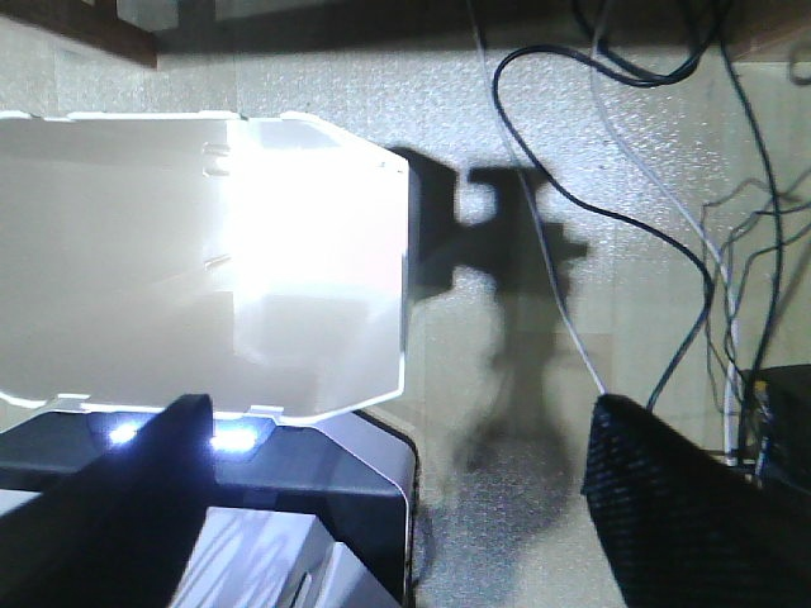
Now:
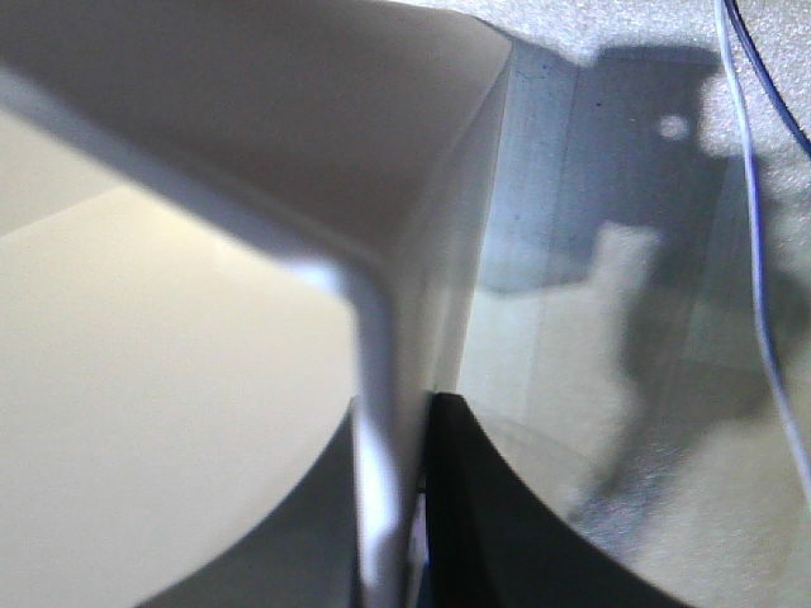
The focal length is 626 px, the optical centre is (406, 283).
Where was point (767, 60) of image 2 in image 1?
[524, 140]
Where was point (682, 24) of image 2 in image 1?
[474, 124]
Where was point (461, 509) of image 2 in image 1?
on the gripper
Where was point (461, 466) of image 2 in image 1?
on the gripper
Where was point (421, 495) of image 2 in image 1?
on the gripper
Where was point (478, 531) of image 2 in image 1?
on the gripper
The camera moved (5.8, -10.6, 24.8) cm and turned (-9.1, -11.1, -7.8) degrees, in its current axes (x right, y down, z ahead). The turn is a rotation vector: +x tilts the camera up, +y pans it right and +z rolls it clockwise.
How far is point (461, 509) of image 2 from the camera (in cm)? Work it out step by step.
In image 1: it moves with the camera, so can't triangulate
Depth by eye ≈ 7.8 cm
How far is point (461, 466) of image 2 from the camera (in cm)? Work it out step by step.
In image 1: it moves with the camera, so can't triangulate
Depth by eye ≈ 9.2 cm
